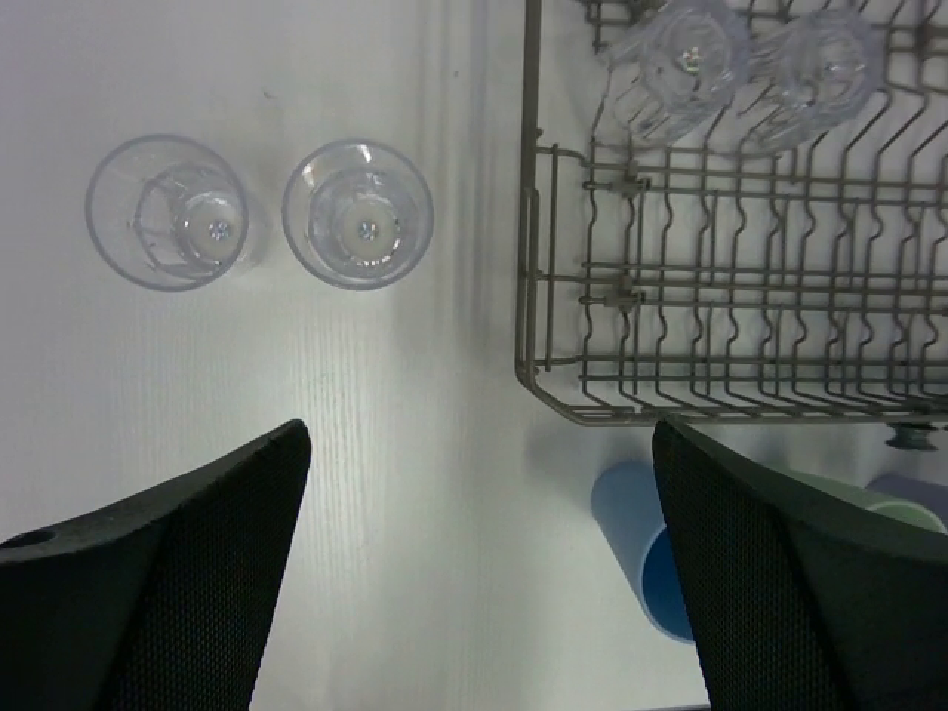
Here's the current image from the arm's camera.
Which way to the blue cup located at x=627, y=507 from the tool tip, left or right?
For the blue cup located at x=627, y=507, it's right.

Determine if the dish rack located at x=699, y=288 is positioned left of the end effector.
no

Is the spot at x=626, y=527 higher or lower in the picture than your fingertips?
In the picture, the spot at x=626, y=527 appears lower than the fingertips.

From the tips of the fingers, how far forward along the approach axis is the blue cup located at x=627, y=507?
I'd say 8 cm.

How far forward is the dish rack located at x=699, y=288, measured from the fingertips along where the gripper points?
Roughly 24 cm ahead of the tips.

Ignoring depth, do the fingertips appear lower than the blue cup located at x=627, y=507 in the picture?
No.

